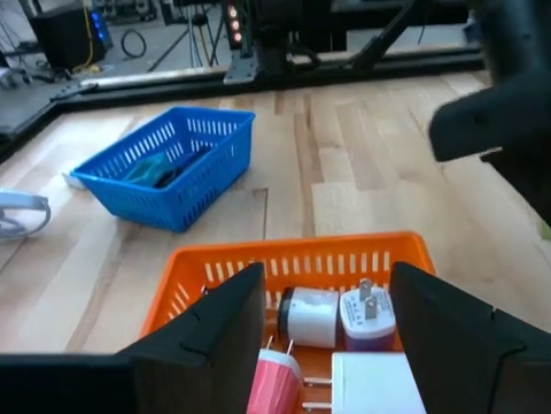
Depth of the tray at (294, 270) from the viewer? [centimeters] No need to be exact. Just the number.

23

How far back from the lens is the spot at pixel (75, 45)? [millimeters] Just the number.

3913

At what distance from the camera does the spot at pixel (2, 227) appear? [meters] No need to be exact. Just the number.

0.35

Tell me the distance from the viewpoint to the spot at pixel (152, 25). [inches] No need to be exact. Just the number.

192

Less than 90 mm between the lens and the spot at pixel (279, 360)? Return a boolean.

false

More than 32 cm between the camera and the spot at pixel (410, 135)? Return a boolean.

true

